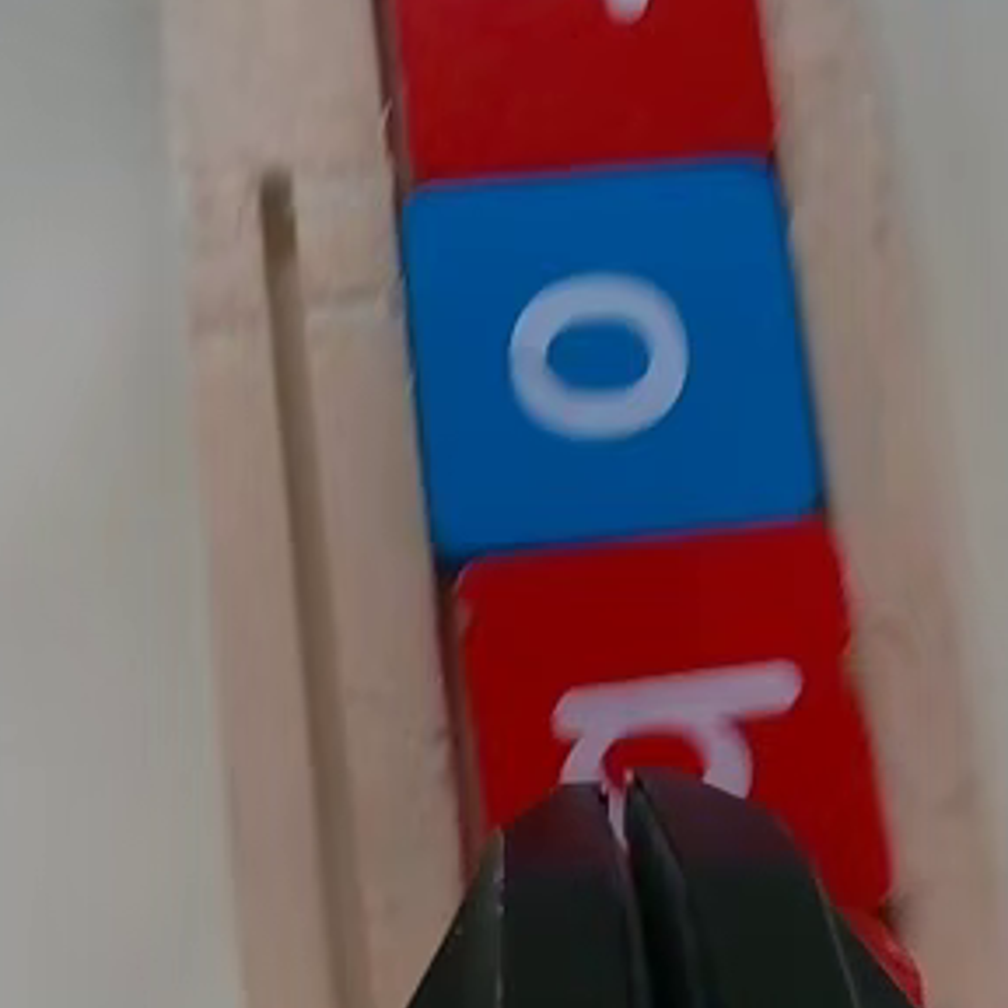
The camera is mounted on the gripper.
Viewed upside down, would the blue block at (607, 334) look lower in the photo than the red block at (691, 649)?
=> Yes
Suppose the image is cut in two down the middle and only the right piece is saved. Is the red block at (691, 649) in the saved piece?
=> Yes
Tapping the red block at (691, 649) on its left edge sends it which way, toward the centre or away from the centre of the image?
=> Away from the centre
